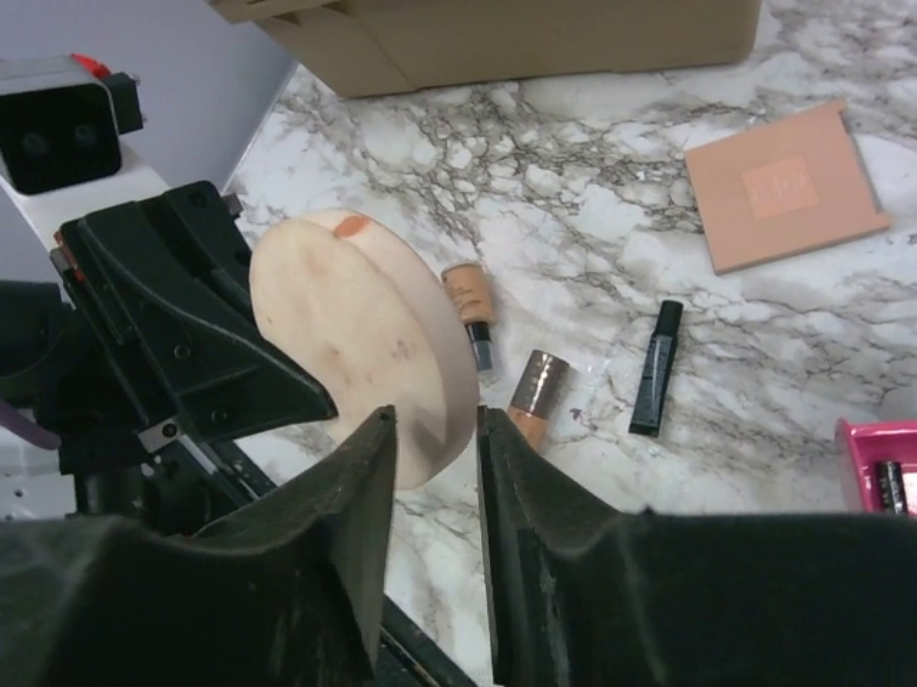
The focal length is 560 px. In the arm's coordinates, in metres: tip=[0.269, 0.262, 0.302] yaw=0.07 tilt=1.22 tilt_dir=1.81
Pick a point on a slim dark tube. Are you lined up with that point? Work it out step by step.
Slim dark tube: at (656, 368)
Where the gripper would land if it went straight down: (440, 421)
Error right in the picture ≈ 0.024 m
Error up in the picture ≈ 0.077 m
Picture right, in the arm's axes = (cos(yaw), sin(yaw)) = (cos(0.07), sin(0.07)) = (0.998, 0.070)
Picture up, in the arm's axes = (-sin(yaw), cos(yaw)) = (-0.070, 0.998)
Move = error right × picture right + error up × picture up = 0.024 × (0.998, 0.070) + 0.077 × (-0.070, 0.998) = (0.019, 0.079) m
New position = tip + move = (0.269, 0.262) + (0.019, 0.079) = (0.288, 0.341) m
Length of the move = √(0.019² + 0.079²) = 0.081 m
Lined up (within 0.02 m)? 0.081 ≥ 0.02, so no
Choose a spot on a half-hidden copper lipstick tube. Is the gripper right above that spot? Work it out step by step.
Half-hidden copper lipstick tube: at (536, 394)
Where the gripper would land if it went straight down: (440, 421)
Error right in the picture ≈ -0.060 m, after correcting for the viewing angle (in raw pixels, the point is right of the landing spot)
Error up in the picture ≈ 0.067 m
Picture right, in the arm's axes = (cos(yaw), sin(yaw)) = (cos(0.07), sin(0.07)) = (0.998, 0.070)
Picture up, in the arm's axes = (-sin(yaw), cos(yaw)) = (-0.070, 0.998)
Move = error right × picture right + error up × picture up = -0.060 × (0.998, 0.070) + 0.067 × (-0.070, 0.998) = (-0.065, 0.063) m
New position = tip + move = (0.269, 0.262) + (-0.065, 0.063) = (0.204, 0.325) m
Length of the move = √((-0.065)² + 0.063²) = 0.091 m
Lined up (within 0.02 m)? 0.091 ≥ 0.02, so no
